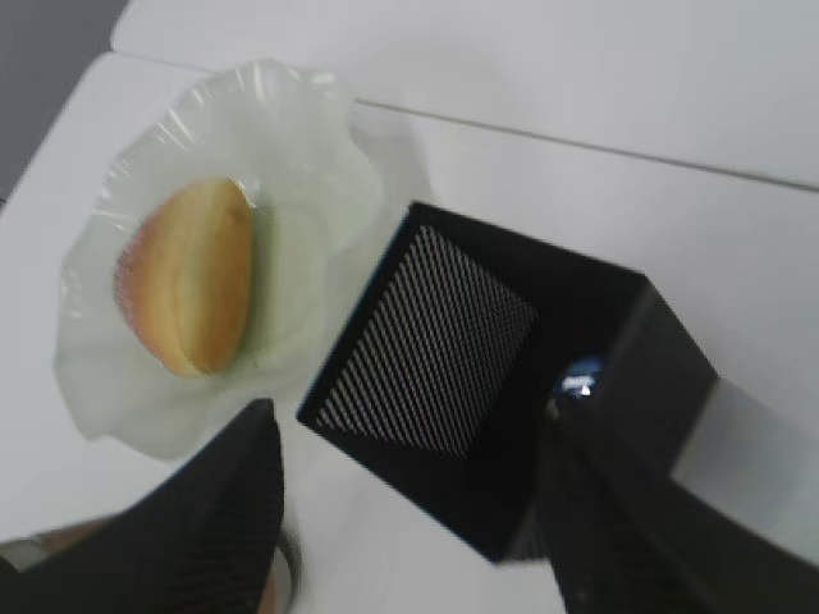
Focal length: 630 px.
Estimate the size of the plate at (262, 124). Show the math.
Real span ≈ 20.1 cm
Edge pixels: (130, 444), (311, 71)
Apparent span = √((311 − 130)² + (444 − 71)²) = 415 px
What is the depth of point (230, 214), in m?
0.345
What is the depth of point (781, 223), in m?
0.223
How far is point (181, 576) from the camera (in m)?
0.069
